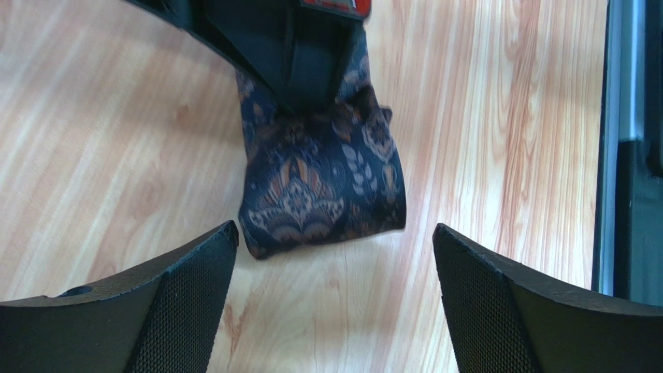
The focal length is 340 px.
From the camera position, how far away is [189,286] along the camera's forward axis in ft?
0.330

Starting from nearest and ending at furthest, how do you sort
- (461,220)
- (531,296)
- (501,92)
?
(531,296)
(461,220)
(501,92)

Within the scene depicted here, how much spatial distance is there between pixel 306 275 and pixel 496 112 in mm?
159

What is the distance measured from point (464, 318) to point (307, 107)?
0.109 m

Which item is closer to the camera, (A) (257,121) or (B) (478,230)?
(A) (257,121)

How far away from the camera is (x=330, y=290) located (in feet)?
0.571

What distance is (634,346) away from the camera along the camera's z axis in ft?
0.165

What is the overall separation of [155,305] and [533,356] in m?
0.089

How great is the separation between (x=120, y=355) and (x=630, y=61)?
0.349 m

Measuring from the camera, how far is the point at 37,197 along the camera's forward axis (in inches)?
6.11

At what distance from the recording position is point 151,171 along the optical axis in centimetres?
16.8

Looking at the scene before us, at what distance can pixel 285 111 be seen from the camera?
6.29 inches

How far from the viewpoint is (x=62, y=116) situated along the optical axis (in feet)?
0.539

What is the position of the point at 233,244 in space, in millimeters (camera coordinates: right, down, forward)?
(-44, 23, 143)

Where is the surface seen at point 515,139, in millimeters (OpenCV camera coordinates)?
(116, -33, 216)

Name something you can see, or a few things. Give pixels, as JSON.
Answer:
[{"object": "navy tie", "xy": [319, 186]}]

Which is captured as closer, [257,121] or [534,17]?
[257,121]

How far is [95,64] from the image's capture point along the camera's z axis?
17.2 centimetres
